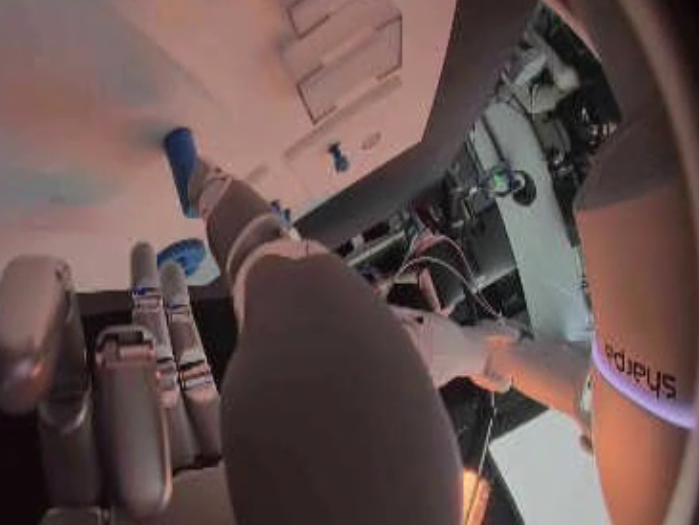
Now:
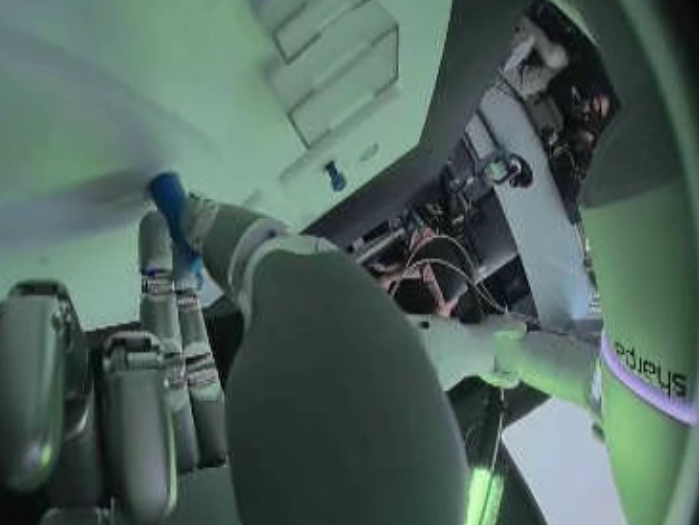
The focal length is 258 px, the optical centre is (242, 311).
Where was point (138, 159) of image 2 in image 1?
[155, 116]
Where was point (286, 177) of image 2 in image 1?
[292, 153]
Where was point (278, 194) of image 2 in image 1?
[283, 170]
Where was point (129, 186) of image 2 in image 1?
[145, 140]
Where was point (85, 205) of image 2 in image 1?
[101, 153]
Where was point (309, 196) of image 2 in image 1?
[312, 177]
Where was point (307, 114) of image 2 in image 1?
[315, 89]
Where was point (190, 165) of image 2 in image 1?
[204, 128]
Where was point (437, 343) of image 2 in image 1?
[430, 340]
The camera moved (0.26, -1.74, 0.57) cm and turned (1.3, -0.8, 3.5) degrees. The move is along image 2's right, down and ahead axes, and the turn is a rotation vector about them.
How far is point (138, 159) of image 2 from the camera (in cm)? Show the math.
In image 1: (155, 116)
Lens distortion: too large to triangulate
Estimated depth ≈ 11.3 cm
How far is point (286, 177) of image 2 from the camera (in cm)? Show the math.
In image 1: (292, 153)
Lens distortion: too large to triangulate
Estimated depth ≈ 19.5 cm
